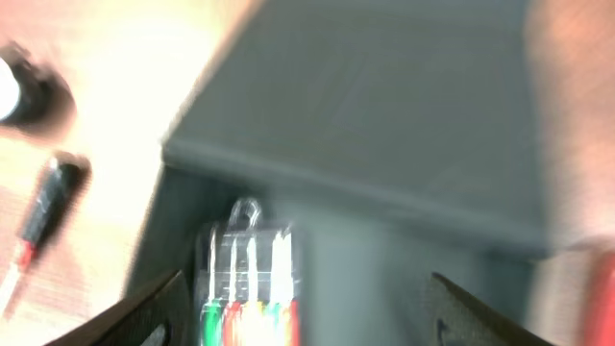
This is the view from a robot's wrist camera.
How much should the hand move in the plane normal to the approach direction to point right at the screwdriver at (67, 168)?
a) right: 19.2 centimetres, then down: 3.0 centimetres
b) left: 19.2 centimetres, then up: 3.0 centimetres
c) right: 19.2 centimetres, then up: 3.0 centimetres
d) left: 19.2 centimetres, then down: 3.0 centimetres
d
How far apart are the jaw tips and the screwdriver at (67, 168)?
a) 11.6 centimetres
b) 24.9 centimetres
b
